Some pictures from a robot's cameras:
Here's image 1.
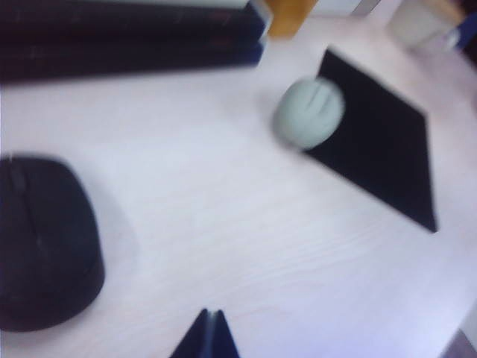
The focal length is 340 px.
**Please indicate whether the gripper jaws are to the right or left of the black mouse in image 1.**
right

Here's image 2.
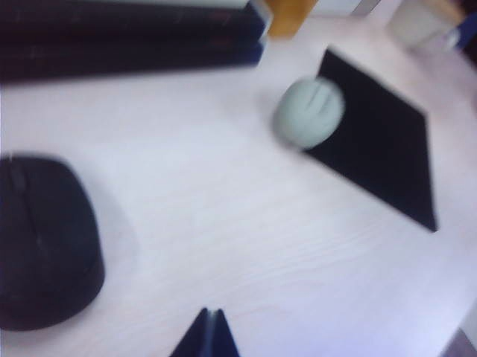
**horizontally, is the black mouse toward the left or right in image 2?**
left

